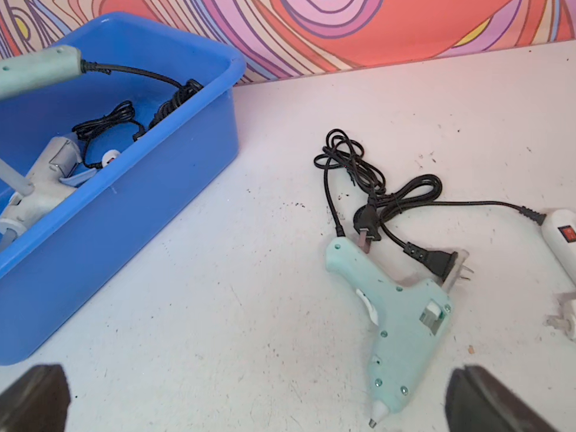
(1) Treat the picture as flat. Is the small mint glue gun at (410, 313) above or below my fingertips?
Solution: In the picture, the small mint glue gun at (410, 313) is above the fingertips.
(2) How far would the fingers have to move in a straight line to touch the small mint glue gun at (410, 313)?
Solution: Close to 0.263 metres.
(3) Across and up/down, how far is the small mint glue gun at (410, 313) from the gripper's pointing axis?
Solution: You'd move 0.117 metres right and 0.157 metres down.
